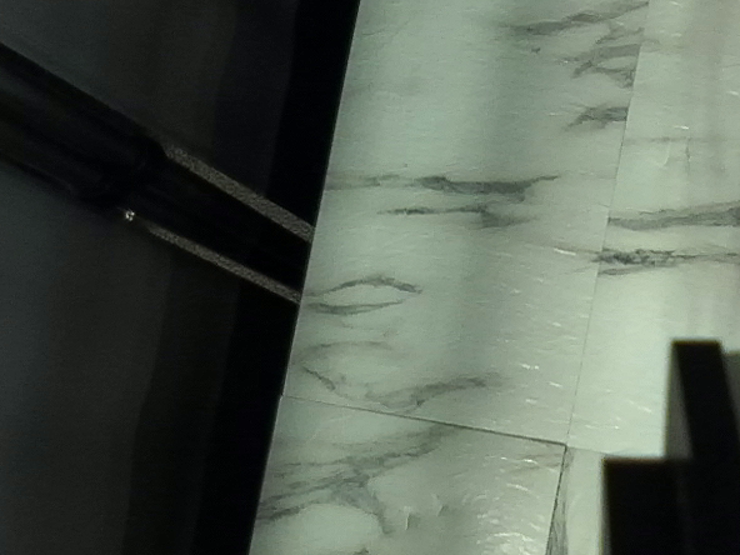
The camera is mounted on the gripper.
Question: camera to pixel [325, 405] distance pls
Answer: 0.727 m.

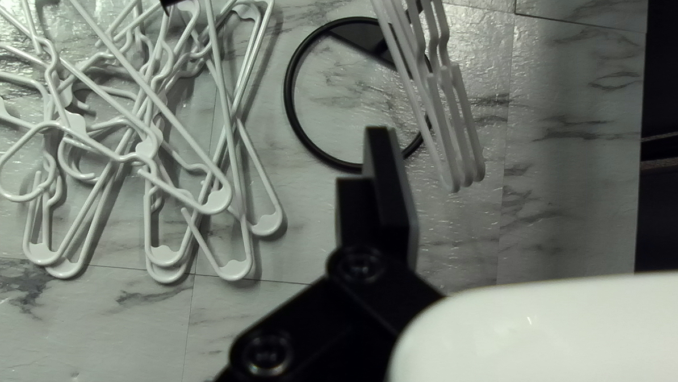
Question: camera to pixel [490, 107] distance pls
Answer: 0.650 m.

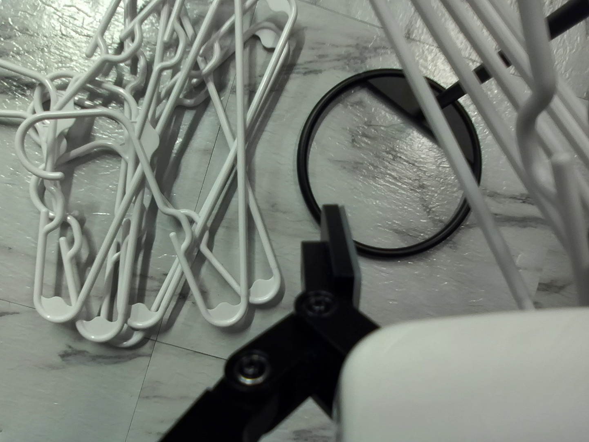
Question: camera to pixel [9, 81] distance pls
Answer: 0.336 m.

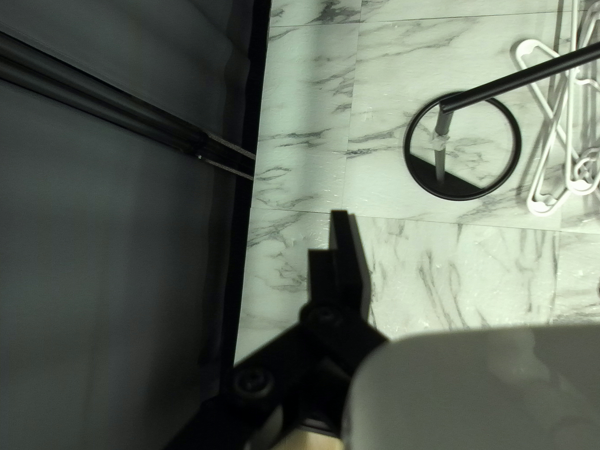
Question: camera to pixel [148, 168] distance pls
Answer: 0.695 m.

